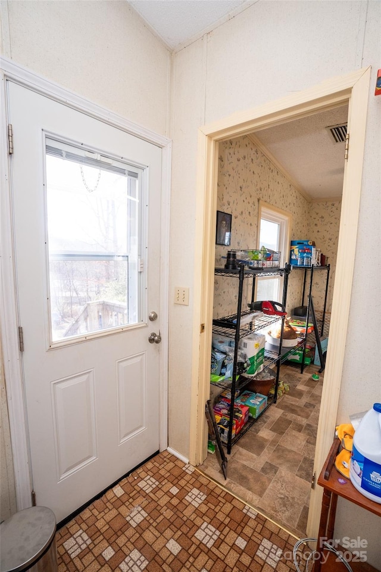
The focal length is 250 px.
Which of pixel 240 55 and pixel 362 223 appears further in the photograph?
pixel 240 55

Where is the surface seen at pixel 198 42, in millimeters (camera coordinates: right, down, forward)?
(47, -1412, 1447)

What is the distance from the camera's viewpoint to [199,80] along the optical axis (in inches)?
57.7

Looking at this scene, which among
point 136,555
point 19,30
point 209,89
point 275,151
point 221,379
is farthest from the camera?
point 275,151

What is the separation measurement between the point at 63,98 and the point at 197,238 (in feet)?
3.02

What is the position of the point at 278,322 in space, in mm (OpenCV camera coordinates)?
(1033, 428, 2912)

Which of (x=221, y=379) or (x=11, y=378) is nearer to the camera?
(x=11, y=378)

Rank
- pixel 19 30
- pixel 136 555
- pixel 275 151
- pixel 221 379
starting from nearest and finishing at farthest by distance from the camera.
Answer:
1. pixel 19 30
2. pixel 136 555
3. pixel 221 379
4. pixel 275 151

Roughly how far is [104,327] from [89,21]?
1.50m

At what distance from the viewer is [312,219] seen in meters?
4.79

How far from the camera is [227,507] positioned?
1.44 m

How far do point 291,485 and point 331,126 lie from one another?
2760 mm

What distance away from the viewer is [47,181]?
114 cm

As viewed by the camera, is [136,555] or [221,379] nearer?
[136,555]

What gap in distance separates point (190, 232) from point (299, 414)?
206 centimetres

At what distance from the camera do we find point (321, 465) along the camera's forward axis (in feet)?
3.99

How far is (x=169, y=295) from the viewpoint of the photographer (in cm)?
172

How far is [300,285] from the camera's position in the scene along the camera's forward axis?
4.54 meters

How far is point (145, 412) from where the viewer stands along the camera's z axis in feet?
5.55

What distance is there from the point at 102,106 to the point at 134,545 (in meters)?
2.19

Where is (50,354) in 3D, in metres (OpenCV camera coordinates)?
(-0.67, 0.33, 1.19)

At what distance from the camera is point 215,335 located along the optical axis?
213 centimetres

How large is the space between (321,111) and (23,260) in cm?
150
